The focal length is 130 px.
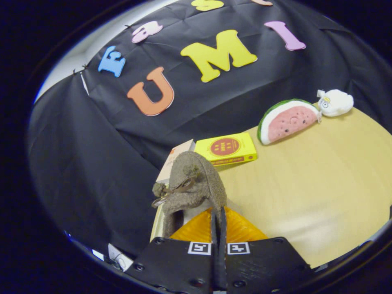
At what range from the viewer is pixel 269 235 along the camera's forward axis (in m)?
0.223

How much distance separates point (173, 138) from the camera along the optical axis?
0.956 m

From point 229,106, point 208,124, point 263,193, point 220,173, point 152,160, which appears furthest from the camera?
point 152,160

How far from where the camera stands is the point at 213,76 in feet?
2.143

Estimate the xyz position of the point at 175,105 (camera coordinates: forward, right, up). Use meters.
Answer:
(0.807, -0.146, 0.306)

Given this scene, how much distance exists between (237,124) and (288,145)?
1.340ft

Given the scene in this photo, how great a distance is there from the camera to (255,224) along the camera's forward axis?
0.278 meters

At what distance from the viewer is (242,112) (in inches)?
29.69

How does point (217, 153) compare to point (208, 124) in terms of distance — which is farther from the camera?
point (208, 124)

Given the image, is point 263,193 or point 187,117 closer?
point 263,193

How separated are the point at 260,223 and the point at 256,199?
95 millimetres

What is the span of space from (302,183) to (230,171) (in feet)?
0.980

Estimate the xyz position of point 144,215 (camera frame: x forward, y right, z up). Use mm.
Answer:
(929, -489, -660)

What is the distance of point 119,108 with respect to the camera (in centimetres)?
87.6

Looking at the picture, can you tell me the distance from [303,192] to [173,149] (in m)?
0.731

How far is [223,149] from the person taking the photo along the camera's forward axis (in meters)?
0.553

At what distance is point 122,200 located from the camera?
84.5 cm
